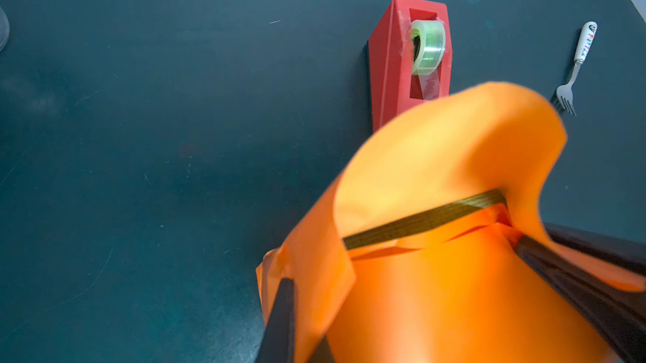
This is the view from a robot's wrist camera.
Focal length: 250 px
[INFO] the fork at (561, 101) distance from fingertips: 44 cm
